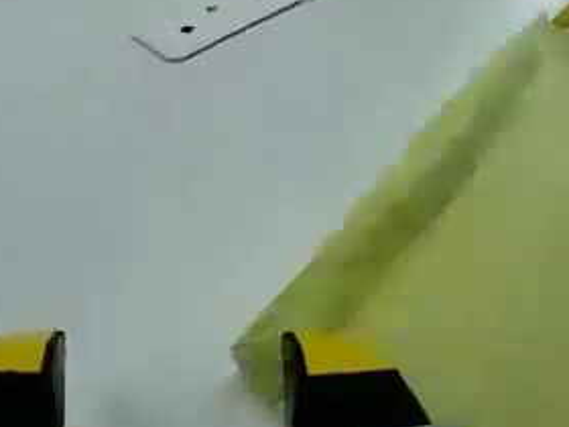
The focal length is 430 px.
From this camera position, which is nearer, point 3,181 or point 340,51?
point 3,181

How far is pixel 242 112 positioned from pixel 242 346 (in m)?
0.133

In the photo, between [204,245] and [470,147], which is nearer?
[204,245]

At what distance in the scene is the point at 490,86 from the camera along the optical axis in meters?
0.244

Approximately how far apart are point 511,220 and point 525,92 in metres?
0.110

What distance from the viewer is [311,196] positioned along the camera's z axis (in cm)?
19.9

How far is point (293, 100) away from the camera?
9.39 inches

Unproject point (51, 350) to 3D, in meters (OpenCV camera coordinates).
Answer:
(-0.056, 0.037, 0.093)

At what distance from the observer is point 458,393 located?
14.1cm

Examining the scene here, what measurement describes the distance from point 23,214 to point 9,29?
23.5cm

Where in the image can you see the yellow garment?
[535,267]

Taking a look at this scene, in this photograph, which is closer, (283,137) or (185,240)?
(185,240)

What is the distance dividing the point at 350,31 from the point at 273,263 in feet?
0.619

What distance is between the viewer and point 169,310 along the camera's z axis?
165 mm

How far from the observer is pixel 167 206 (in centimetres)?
19.4

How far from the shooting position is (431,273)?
0.567 feet

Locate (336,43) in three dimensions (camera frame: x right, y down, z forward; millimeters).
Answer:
(39, -111, 274)

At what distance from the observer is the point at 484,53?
273 mm
